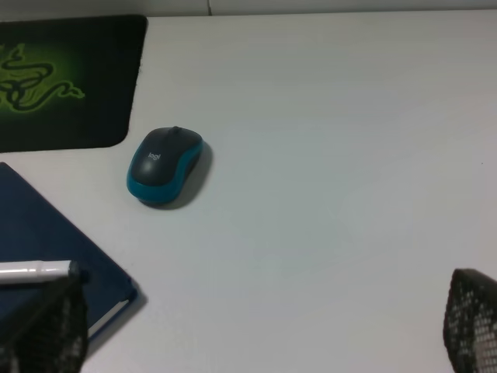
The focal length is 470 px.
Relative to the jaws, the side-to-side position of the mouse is 0.08 m to the left.
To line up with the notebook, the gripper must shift left.
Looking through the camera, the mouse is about 0.43 m away.
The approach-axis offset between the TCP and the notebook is 0.27 m.
